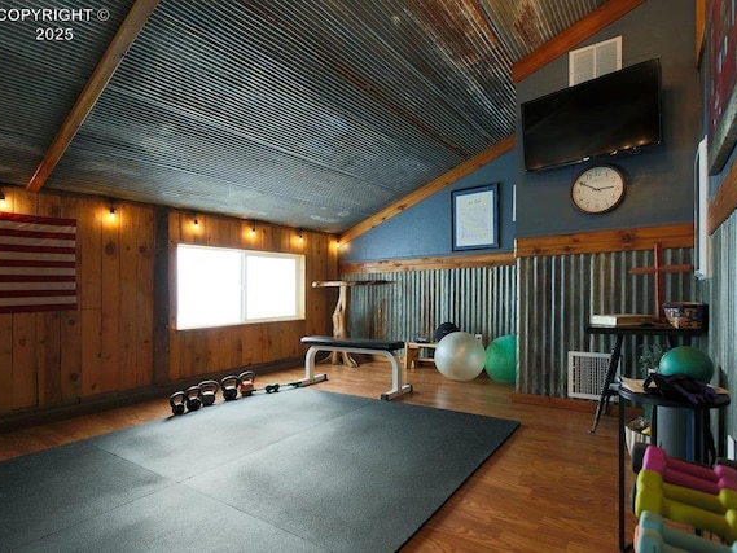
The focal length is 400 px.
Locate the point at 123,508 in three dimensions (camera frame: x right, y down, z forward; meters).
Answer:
(-1.36, 1.28, 2.18)

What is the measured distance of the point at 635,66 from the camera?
137 inches

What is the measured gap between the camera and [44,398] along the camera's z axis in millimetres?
3842

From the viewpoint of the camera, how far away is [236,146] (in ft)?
13.9

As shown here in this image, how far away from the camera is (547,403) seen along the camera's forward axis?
13.5ft

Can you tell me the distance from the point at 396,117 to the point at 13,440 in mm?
4794

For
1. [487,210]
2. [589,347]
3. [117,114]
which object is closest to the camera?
[117,114]

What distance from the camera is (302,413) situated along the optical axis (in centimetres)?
391

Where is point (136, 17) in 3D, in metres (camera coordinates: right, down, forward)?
(-1.52, -1.70, 2.58)

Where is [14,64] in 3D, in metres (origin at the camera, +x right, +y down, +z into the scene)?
(-2.40, -1.44, 2.65)

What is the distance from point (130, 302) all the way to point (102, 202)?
1.15 metres

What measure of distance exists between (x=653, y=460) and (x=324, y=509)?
1671 millimetres

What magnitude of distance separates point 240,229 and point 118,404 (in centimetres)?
274

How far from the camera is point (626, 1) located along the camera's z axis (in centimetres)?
375

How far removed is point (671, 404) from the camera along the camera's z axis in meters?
1.67

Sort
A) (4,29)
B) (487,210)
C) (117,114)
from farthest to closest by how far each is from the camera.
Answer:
1. (487,210)
2. (117,114)
3. (4,29)

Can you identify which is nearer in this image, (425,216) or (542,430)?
(542,430)

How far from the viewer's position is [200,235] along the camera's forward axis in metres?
5.32

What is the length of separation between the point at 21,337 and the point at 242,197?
2.76 m

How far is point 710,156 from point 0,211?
546cm

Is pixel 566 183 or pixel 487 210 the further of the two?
pixel 487 210

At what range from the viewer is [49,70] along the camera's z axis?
2.78 metres
